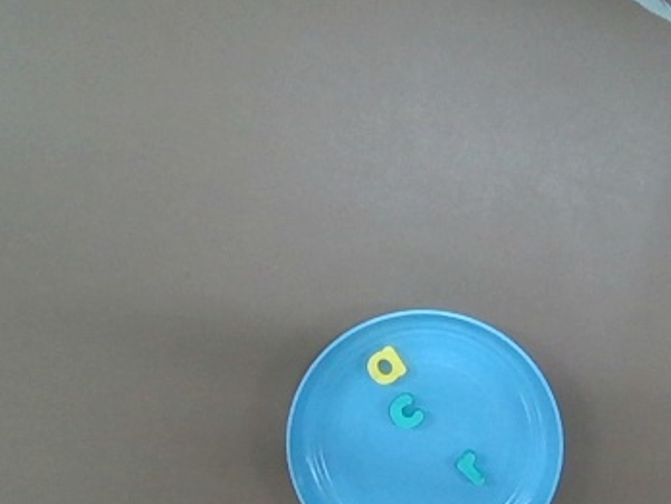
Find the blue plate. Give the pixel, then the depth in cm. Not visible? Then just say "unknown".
(x=366, y=499), 54.4 cm
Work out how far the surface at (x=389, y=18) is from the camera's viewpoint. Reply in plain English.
The surface at (x=389, y=18) sits 53.7 cm from the camera.
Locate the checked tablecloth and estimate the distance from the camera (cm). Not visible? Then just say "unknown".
unknown
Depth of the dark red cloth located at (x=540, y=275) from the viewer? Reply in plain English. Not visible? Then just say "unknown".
unknown
